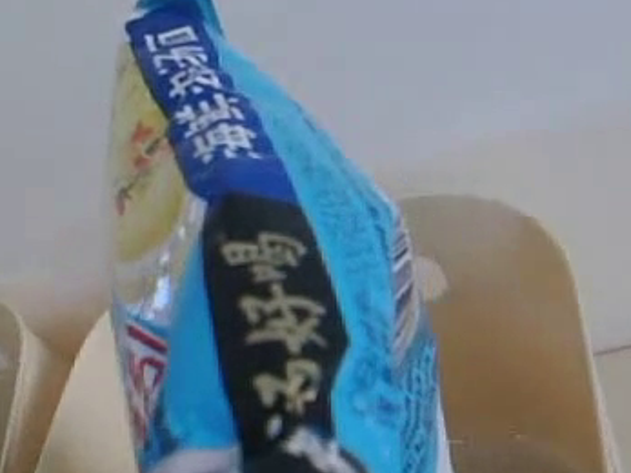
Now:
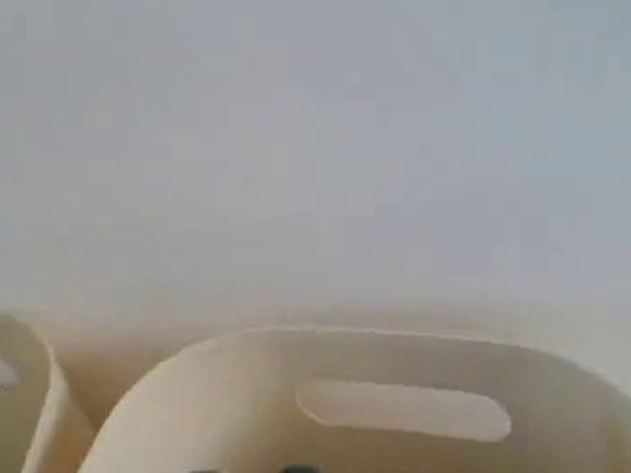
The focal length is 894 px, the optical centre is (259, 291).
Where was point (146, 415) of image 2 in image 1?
[112, 352]
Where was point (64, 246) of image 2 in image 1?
[8, 218]
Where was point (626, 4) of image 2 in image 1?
out of view
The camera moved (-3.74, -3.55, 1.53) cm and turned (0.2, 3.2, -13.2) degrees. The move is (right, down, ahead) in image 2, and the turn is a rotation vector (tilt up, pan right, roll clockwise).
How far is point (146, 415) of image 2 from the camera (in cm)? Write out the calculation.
In image 1: (112, 352)
Lens distortion: small
With the camera's turn undone = (112, 352) rotated by (-0.2, -3.2, 13.2) degrees = (50, 314)
Parallax in y = 314 - 415 = -101 px
Pixels from centre = 314 - 291 = 23 px
Depth = (focal length * move down - pixels from centre * move ahead) / parallax = (894 * (-3.55) - 23 * 1.53) / (-101) = (-3173.7 - 35.19) / (-101) = -3208.89 / (-101) = 31.8 cm
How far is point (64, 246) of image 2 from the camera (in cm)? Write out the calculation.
In image 1: (8, 218)
Lens distortion: small
With the camera's turn undone = (8, 218) rotated by (-0.2, -3.2, 13.2) degrees = (-23, 158)
Parallax in y = 158 - 246 = -88 px
Pixels from centre = 158 - 291 = -133 px
Depth = (focal length * move down - pixels from centre * move ahead) / parallax = (894 * (-3.55) - (-133) * 1.53) / (-88) = (-3173.7 - (-203.49)) / (-88) = -2970.21 / (-88) = 33.8 cm
